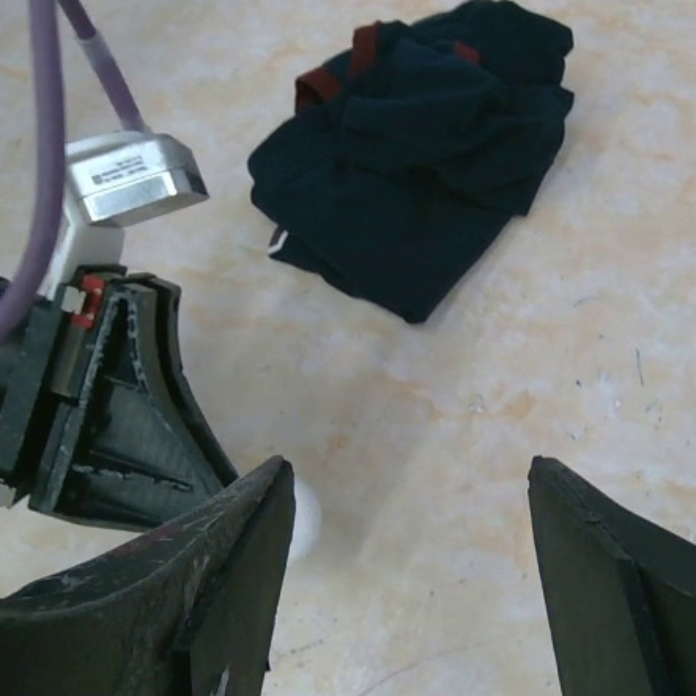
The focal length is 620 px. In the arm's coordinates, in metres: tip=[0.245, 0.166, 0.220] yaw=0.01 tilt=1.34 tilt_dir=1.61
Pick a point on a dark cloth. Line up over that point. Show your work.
Dark cloth: at (422, 137)
Going straight down, the gripper lands at: (452, 592)
Offset right in the picture ≈ -0.012 m
Offset up in the picture ≈ 0.252 m
Picture right, in the arm's axes = (cos(yaw), sin(yaw)) = (cos(0.01), sin(0.01)) = (1.000, 0.010)
Picture up, in the arm's axes = (-sin(yaw), cos(yaw)) = (-0.010, 1.000)
Move = offset right × picture right + offset up × picture up = -0.012 × (1.000, 0.010) + 0.252 × (-0.010, 1.000) = (-0.015, 0.252) m
Target = tip + move = (0.245, 0.166) + (-0.015, 0.252) = (0.230, 0.418) m
Distance to move = √((-0.015)² + 0.252²) = 0.252 m
Lined up to begin with (within 0.02 m)? 0.252 ≥ 0.02, so no
